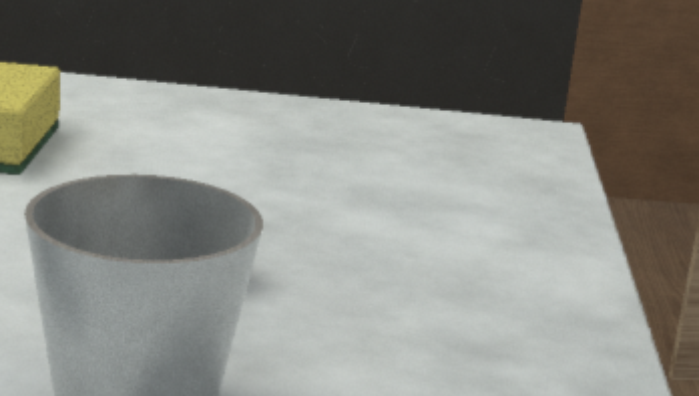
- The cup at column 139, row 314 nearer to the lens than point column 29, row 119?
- Yes
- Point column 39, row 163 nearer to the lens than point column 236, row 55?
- Yes
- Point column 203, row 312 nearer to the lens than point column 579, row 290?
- Yes
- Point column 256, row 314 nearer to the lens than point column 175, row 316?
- No
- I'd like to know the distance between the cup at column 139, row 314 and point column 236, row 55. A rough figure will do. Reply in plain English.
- Straight line: 68cm.
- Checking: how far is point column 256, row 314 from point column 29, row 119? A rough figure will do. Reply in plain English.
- Roughly 22cm.
